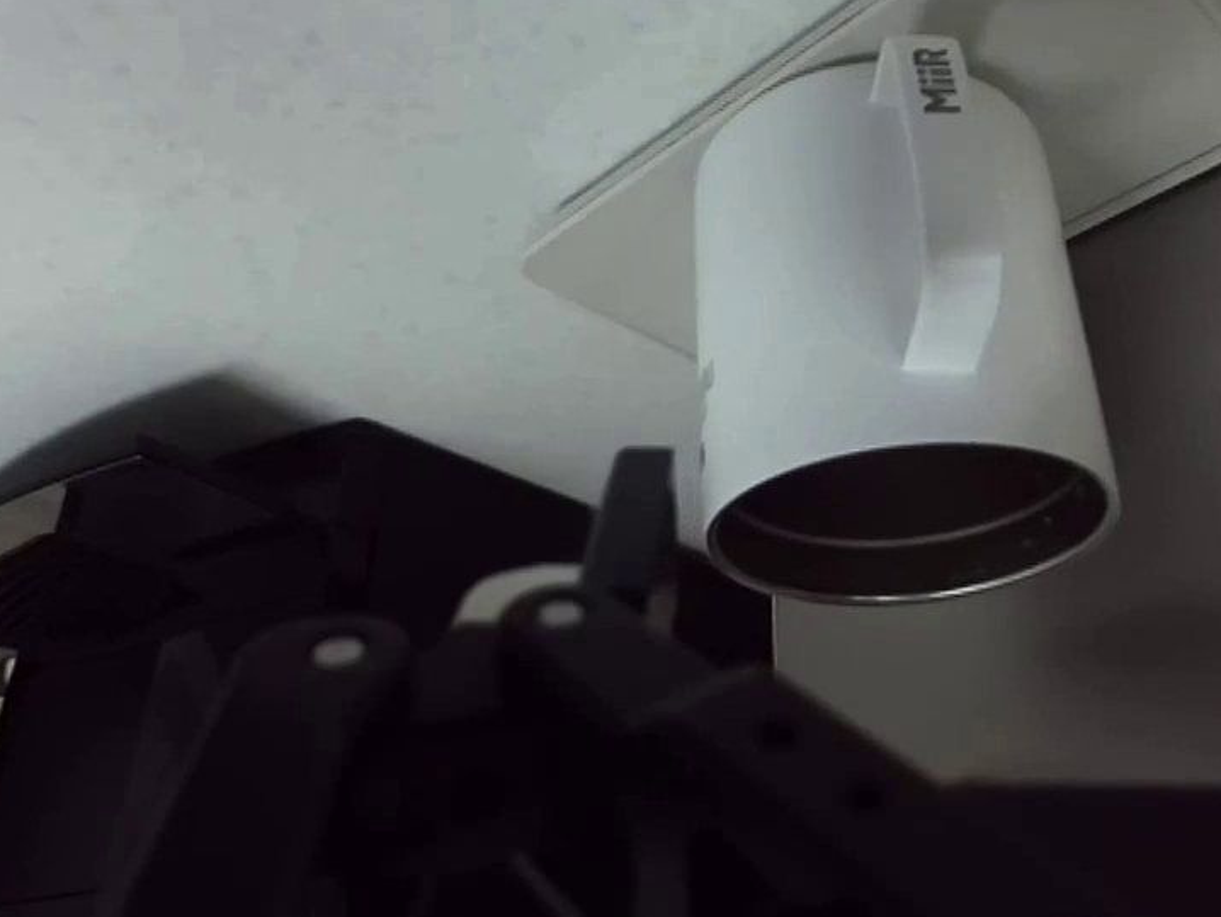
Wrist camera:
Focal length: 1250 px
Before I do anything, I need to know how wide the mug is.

Approx. 7.9 cm

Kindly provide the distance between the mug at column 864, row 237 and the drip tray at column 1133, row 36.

Approx. 8.5 cm

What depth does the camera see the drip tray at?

Approx. 27.4 cm

